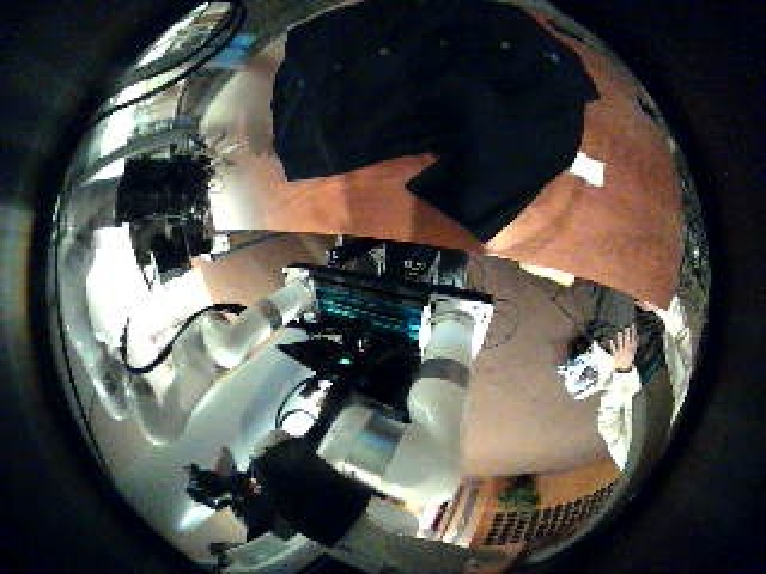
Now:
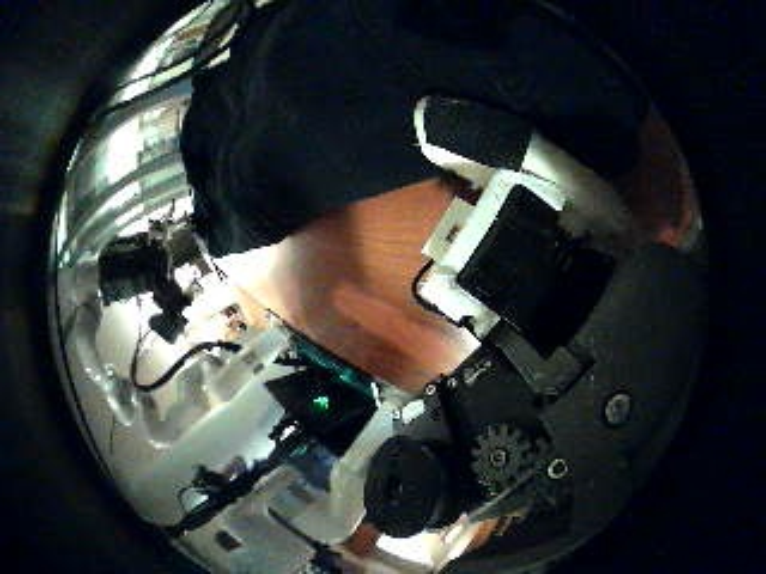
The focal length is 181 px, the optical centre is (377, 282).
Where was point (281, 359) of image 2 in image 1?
[295, 323]
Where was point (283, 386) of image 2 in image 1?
[300, 350]
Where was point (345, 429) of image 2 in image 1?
[383, 381]
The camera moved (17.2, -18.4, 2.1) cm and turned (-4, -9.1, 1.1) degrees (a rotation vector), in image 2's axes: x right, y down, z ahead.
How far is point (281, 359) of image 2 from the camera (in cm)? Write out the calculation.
In image 1: (295, 323)
Lens distortion: too large to triangulate
Depth by eye ~ 57.1 cm
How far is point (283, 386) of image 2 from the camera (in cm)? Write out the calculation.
In image 1: (300, 350)
Lens distortion: too large to triangulate
Depth by eye ~ 51.7 cm
